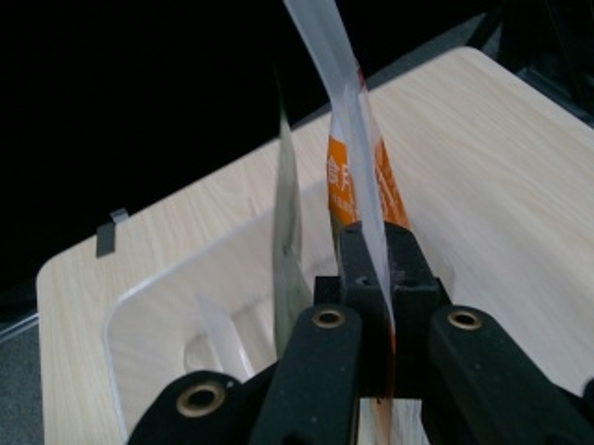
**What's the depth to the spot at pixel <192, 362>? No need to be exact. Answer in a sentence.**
The depth of the spot at pixel <192, 362> is 371 mm.

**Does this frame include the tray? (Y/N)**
Y

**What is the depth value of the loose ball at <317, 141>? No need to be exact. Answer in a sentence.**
There isn't a loose ball in this view.

